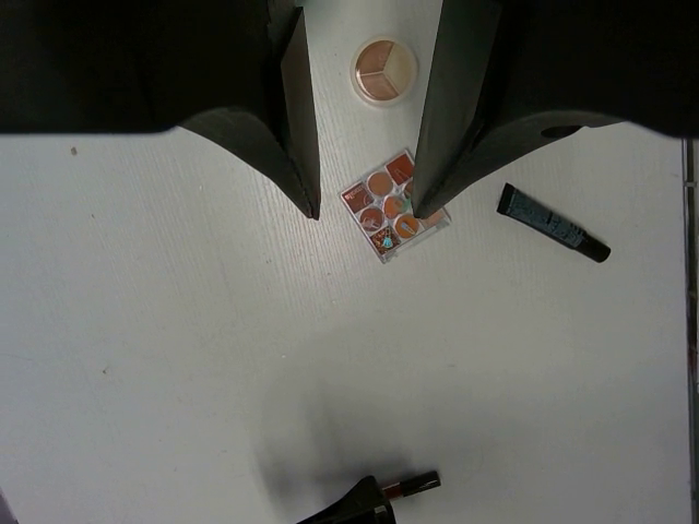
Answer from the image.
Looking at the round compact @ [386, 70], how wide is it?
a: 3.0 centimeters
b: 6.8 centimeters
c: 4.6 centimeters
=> c
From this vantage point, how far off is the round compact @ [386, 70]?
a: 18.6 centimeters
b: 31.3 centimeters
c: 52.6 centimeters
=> b
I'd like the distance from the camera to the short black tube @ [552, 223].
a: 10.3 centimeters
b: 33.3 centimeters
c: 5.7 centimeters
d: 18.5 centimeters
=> b
